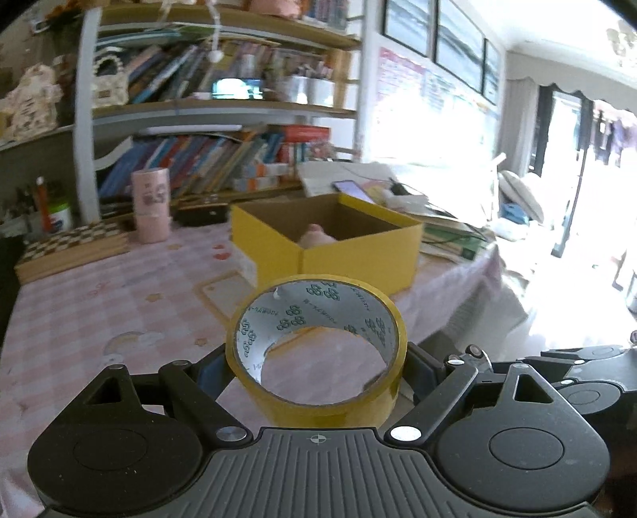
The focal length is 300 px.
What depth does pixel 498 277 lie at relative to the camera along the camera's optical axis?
2.854 ft

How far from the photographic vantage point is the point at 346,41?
87.0 cm

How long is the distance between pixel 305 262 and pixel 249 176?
0.69 meters

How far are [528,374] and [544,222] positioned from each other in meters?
3.44

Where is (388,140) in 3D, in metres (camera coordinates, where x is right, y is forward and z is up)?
(0.423, 1.674, 0.827)

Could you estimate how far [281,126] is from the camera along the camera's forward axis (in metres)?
1.00

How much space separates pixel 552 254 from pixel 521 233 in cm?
180.9

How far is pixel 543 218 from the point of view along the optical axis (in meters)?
2.48

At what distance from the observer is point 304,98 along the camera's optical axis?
879mm

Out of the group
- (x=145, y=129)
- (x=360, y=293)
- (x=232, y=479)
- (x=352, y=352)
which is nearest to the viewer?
(x=232, y=479)

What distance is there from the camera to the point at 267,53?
78.3cm

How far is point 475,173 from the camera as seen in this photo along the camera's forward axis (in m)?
2.25

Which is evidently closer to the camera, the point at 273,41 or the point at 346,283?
the point at 346,283

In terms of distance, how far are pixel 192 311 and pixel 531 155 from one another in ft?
14.04

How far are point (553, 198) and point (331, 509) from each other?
4222 mm

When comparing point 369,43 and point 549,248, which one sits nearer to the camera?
point 369,43

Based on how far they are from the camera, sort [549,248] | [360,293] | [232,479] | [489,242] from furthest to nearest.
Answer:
[549,248], [489,242], [360,293], [232,479]

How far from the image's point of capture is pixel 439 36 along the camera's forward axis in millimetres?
1543

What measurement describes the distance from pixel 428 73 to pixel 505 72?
2.09m

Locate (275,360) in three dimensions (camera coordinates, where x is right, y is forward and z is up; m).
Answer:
(-0.053, 0.342, -0.102)

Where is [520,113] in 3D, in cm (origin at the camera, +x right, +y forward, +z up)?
(253.8, 272.7, 205.1)

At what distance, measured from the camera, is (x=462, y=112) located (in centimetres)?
214.8

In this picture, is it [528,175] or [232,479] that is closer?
[232,479]
